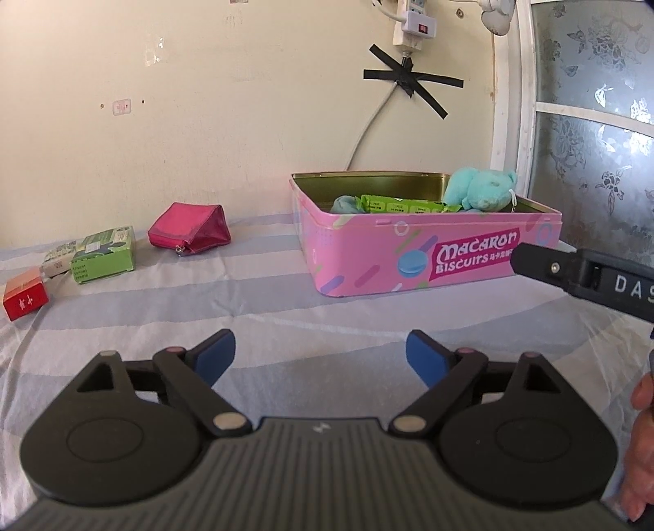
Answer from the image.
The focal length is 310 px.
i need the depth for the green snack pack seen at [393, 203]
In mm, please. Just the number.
353
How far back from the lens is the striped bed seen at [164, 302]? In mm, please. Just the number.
248
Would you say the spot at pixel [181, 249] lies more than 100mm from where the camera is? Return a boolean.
true
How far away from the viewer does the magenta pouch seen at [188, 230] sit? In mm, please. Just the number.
344
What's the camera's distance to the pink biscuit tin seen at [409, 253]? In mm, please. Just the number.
253
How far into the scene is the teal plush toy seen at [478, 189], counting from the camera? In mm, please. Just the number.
370
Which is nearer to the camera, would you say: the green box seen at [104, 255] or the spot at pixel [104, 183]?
green box seen at [104, 255]
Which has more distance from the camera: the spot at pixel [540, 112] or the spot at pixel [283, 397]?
spot at pixel [540, 112]
